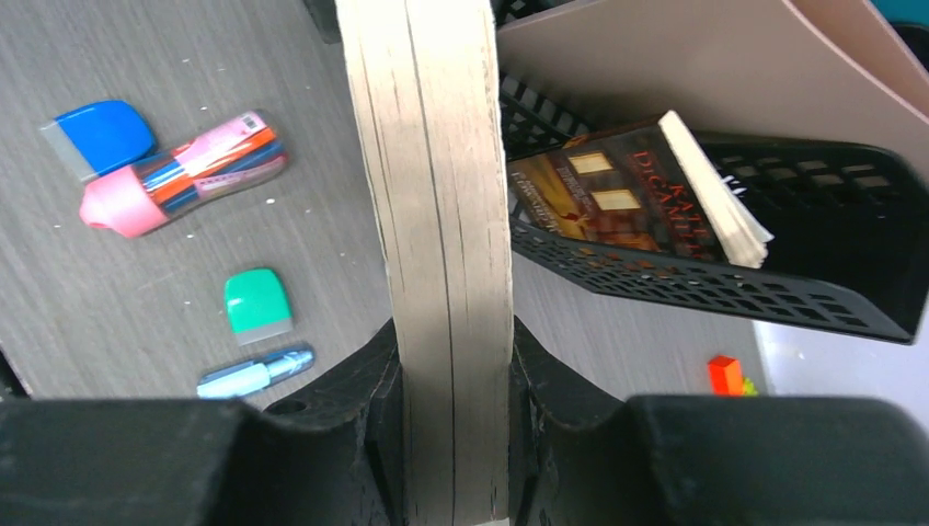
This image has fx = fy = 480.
The green eraser has a width of 4.2 cm.
The distance between the camera and the green eraser comes out to 35.2 cm.
